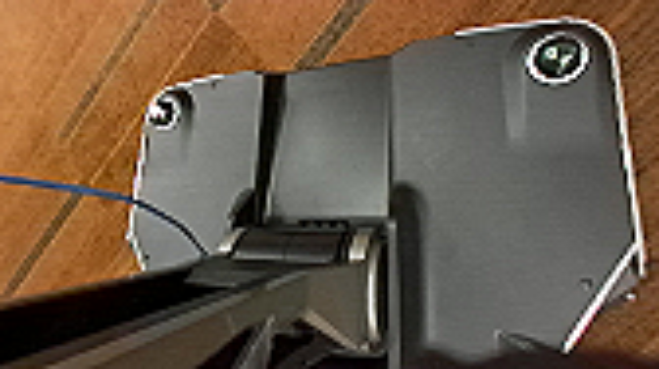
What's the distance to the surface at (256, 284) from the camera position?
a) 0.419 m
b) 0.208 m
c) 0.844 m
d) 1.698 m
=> b
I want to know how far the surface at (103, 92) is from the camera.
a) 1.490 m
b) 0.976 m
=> b
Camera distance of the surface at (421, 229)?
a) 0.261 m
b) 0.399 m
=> b
